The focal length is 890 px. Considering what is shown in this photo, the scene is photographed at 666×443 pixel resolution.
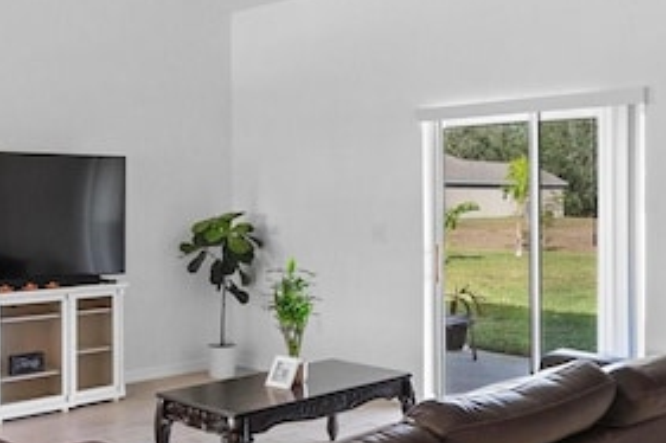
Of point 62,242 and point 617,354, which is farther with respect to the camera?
point 62,242

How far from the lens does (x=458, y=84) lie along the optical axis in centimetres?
574

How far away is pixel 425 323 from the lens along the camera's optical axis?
5.99m

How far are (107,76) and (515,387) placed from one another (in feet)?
15.8

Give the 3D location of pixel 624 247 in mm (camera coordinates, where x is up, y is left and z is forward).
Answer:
(-143, -1645, 5064)

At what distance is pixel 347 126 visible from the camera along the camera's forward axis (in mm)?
6478

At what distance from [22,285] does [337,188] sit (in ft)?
7.55

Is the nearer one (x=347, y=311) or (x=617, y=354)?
(x=617, y=354)

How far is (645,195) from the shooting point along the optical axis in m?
4.82

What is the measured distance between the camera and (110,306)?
6227 mm

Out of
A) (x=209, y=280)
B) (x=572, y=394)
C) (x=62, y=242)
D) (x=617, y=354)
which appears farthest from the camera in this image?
(x=209, y=280)

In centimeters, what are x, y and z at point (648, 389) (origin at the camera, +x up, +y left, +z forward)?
(-56, -105, 300)

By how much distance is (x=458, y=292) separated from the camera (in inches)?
235

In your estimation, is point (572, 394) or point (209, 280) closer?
point (572, 394)

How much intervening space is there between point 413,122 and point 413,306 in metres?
1.26

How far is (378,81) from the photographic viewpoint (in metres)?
6.25

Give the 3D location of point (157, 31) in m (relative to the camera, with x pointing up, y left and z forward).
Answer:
(1.49, 1.38, 6.89)

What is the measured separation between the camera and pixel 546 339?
554 centimetres

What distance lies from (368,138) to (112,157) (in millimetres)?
1840

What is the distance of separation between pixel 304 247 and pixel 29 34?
2.52m

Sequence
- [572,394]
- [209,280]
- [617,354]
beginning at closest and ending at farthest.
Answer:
[572,394], [617,354], [209,280]

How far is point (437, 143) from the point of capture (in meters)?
5.99

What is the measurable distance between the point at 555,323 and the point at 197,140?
10.6ft
